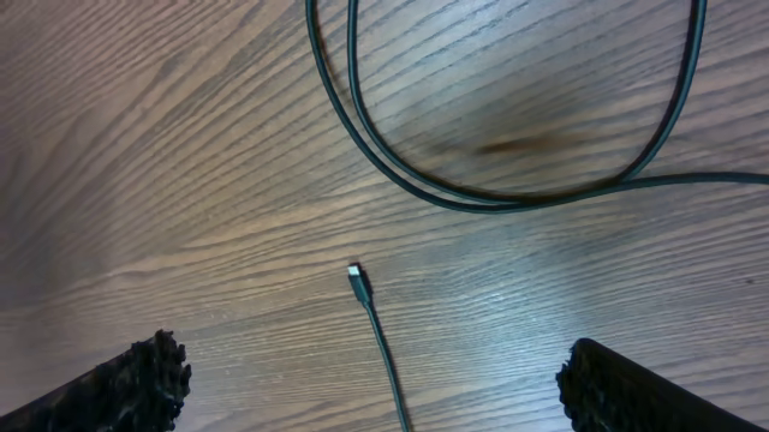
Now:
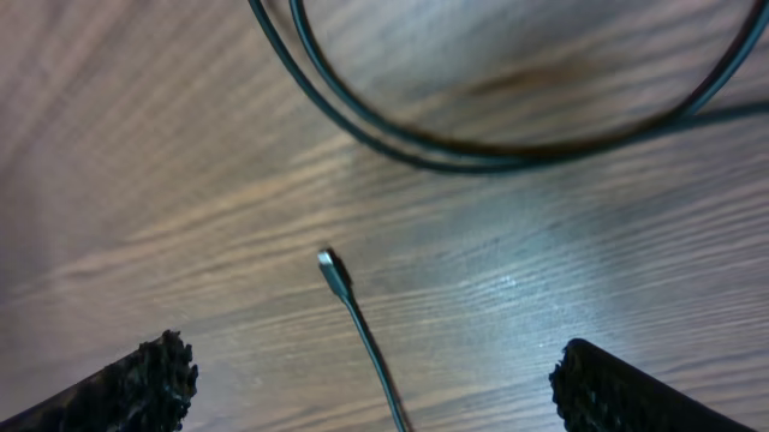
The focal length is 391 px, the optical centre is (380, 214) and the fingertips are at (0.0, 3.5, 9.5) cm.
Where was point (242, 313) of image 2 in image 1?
[275, 315]
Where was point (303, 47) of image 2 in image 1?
[355, 110]
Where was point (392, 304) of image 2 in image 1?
[404, 311]
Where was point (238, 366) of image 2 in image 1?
[264, 362]
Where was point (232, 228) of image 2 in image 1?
[278, 242]
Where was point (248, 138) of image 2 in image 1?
[302, 172]
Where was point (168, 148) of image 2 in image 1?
[235, 174]
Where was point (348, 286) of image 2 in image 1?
[370, 295]
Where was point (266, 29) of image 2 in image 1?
[331, 95]
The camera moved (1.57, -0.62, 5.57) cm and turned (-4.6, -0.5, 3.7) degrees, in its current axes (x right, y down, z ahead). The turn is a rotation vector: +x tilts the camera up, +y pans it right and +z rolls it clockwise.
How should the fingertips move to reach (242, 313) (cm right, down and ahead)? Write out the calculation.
In image 1: (275, 315)
Lens distortion: small
Without the rotation = (275, 315) rotated by (4.6, 0.5, -3.7) degrees = (286, 288)
Parallax in x = 286 - 242 = 44 px
Pixels from centre = 286 - 380 = -94 px
Depth = (focal length · move right - pixels from centre · move ahead) / parallax = (391 · 1.57 - (-94) · 5.57) / 44 = (613.87 - (-523.58)) / 44 = 1137.45 / 44 = 25.9 cm
Right of the camera = (x - centre x) · depth / focal length = (242 - 380) · 25.9 / 391 = -9.1 cm
Down from the camera = (y - centre y) · depth / focal length = (313 - 214) · 25.9 / 391 = 6.6 cm
From the fingertips = (right, down, depth) - fingertips = (-9.1, 6.6, 25.9) - (0.0, 3.5, 9.5) = (-9.1, 3.1, 16.4) cm
If I closed now, would that point be between the fingertips? no
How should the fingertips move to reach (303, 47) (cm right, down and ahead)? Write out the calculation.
In image 1: (355, 110)
Lens distortion: small
Without the rotation = (355, 110) rotated by (4.6, 0.5, -3.7) degrees = (350, 77)
Parallax in x = 350 - 303 = 47 px
Pixels from centre = 350 - 380 = -30 px
Depth = (focal length · move right - pixels from centre · move ahead) / parallax = (391 · 1.57 - (-30) · 5.57) / 47 = (613.87 - (-167.1)) / 47 = 780.97 / 47 = 16.6 cm
Right of the camera = (x - centre x) · depth / focal length = (303 - 380) · 16.6 / 391 = -3.3 cm
Down from the camera = (y - centre y) · depth / focal length = (47 - 214) · 16.6 / 391 = -7.1 cm
From the fingertips = (right, down, depth) - fingertips = (-3.3, -7.1, 16.6) - (0.0, 3.5, 9.5) = (-3.3, -10.6, 7.1) cm
If I closed now, would that point be between the fingertips? no
